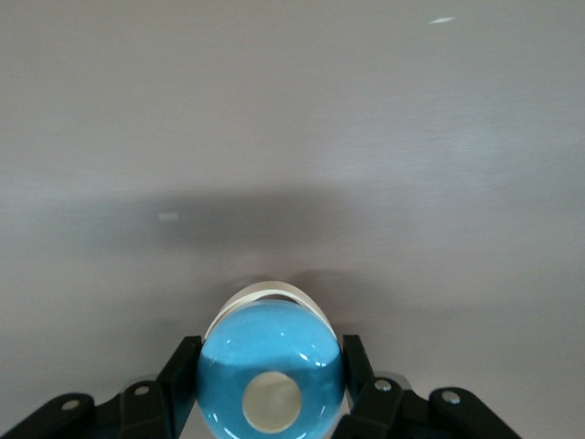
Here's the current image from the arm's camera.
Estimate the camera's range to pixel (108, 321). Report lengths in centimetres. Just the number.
19.4
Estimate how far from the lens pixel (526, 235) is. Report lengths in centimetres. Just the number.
17.1
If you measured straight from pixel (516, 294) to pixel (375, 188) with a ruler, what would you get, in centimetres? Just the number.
8.8
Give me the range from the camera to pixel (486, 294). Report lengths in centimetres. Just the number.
17.5
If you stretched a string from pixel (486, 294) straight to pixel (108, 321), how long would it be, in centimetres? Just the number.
20.1
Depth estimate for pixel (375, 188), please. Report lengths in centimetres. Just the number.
17.7
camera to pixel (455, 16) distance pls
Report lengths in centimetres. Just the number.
16.7
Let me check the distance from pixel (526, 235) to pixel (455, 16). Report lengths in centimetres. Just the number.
11.1
